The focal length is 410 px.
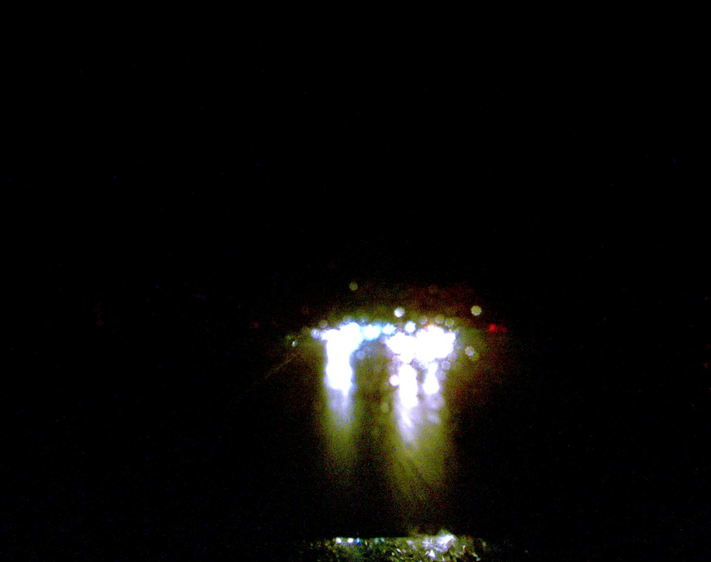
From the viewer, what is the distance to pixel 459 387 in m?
11.2

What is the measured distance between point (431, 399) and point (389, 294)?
23.0 ft

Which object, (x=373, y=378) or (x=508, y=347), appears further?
(x=508, y=347)

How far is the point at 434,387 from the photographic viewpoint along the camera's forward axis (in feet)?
36.5

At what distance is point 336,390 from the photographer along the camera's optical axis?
10154 mm

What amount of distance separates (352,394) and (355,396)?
0.30m

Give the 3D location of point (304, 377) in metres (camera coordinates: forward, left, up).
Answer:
(13.05, 1.63, -3.11)

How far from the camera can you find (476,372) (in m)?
15.3

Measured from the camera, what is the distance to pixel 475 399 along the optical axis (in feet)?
30.6

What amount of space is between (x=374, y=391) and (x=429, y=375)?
4.56 metres

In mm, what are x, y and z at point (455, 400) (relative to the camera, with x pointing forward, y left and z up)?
(9140, -2255, -2664)

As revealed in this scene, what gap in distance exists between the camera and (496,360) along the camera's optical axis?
2204 cm

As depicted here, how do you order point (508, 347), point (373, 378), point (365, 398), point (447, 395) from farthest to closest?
point (508, 347) → point (373, 378) → point (447, 395) → point (365, 398)

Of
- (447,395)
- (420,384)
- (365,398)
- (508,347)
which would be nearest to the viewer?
(365,398)

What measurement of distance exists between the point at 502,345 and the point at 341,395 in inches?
750

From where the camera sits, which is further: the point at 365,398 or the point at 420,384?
the point at 420,384

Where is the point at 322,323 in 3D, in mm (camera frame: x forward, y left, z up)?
(78337, 6303, -8111)

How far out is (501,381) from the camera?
41.3 feet

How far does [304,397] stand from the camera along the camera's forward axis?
926 cm

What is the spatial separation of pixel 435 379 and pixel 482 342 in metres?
17.5

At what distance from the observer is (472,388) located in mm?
11109

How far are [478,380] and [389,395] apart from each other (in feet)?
15.2
